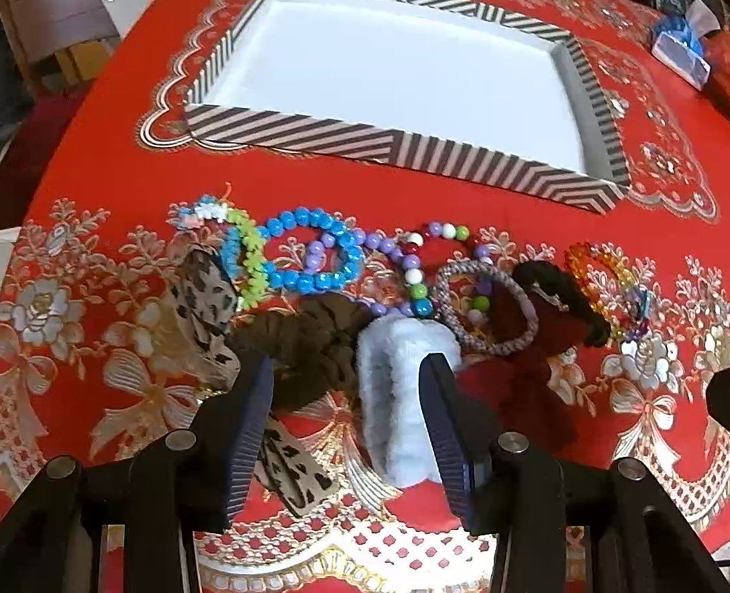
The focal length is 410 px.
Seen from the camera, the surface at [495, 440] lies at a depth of 8.2 cm.
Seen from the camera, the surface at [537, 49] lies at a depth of 36.5 cm.
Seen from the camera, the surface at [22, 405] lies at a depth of 18.5 cm.
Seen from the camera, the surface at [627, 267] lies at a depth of 26.9 cm.
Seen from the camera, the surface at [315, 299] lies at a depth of 22.0 cm.
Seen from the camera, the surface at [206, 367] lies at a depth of 21.2 cm.
